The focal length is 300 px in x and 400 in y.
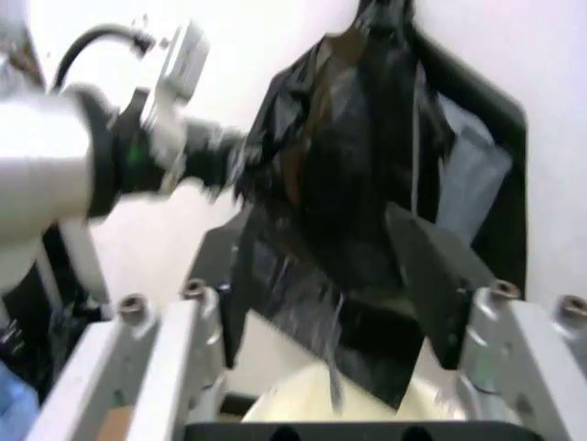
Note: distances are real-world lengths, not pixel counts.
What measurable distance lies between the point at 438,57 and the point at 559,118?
15.1 centimetres

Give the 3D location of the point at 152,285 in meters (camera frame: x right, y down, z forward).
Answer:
(-0.335, 0.115, 0.721)

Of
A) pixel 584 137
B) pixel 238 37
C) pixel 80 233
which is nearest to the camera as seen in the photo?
pixel 584 137

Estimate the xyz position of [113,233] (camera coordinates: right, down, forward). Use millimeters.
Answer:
(-435, 22, 727)

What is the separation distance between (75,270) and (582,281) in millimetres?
1438

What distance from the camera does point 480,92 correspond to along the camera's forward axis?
0.347m

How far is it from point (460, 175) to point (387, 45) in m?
0.147

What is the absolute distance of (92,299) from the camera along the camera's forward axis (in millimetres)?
1181

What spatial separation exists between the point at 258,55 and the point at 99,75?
1.206 feet

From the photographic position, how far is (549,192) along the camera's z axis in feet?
1.217

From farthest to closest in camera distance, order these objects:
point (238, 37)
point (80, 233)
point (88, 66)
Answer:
point (80, 233) → point (88, 66) → point (238, 37)

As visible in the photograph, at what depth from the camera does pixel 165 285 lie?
704mm

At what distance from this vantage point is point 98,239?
0.756m

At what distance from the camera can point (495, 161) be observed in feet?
1.130

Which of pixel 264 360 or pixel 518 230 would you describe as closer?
pixel 518 230

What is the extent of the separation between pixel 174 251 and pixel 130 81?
0.896 ft

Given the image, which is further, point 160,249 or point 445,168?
point 160,249

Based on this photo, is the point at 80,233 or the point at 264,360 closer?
the point at 264,360

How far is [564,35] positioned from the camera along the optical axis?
1.081ft

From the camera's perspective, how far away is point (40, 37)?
641 mm

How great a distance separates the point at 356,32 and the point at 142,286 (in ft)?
2.141

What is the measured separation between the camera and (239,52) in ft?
1.566

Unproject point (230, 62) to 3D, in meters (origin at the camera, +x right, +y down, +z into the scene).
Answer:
(-0.098, -0.196, 0.487)
